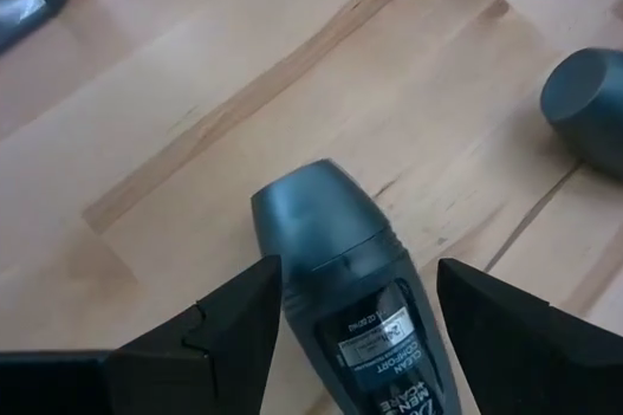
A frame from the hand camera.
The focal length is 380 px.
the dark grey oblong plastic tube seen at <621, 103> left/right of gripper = right
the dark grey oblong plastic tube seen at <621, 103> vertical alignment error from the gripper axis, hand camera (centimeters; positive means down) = -4.3
